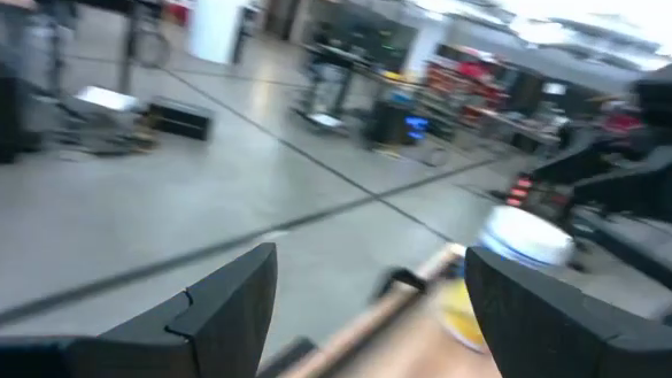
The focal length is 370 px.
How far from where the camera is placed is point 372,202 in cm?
310.9

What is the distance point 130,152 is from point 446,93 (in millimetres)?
3258

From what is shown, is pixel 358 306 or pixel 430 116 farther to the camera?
pixel 430 116

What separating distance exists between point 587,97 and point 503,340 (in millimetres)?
4243

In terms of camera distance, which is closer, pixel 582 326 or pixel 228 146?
pixel 582 326

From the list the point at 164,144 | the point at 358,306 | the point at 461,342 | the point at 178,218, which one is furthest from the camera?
the point at 164,144

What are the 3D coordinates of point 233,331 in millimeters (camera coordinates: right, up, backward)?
(-21, -29, -74)

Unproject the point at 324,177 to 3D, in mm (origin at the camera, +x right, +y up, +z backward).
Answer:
(-105, 104, -3411)

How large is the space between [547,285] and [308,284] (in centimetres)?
193.5

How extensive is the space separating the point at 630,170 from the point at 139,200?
242.1 centimetres

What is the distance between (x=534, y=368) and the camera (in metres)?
0.074

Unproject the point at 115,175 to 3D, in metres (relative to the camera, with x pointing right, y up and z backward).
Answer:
(-1.449, 0.090, -2.438)

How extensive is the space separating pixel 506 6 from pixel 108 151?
4.112m

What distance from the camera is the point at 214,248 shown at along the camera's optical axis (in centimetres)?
201.0

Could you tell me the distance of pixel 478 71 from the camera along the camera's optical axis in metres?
4.105

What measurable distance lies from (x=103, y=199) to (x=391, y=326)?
7.067ft

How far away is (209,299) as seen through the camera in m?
0.071

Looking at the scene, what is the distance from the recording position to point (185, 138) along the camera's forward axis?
10.764 ft

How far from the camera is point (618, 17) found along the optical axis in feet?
11.986

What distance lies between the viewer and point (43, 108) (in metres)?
2.727

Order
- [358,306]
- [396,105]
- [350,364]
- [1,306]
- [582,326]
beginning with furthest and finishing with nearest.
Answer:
[396,105] → [358,306] → [1,306] → [350,364] → [582,326]

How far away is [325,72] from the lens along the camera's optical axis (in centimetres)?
388.8

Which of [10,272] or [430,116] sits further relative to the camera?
[430,116]
